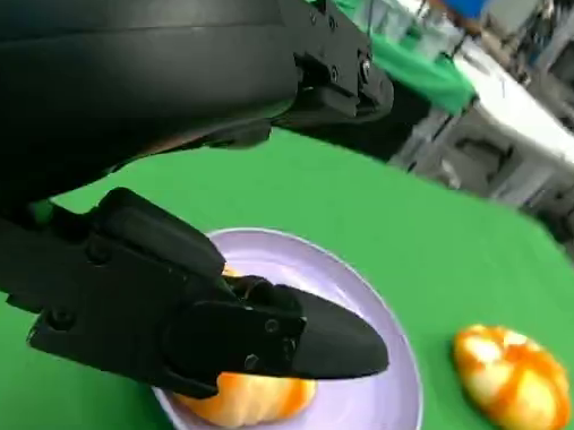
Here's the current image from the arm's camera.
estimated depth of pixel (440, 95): 87.4 centimetres
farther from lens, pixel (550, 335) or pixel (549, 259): pixel (549, 259)
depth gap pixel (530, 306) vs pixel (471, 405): 16.6 centimetres
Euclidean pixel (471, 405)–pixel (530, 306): 22.2 centimetres
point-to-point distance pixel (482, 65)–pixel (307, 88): 146.4 centimetres
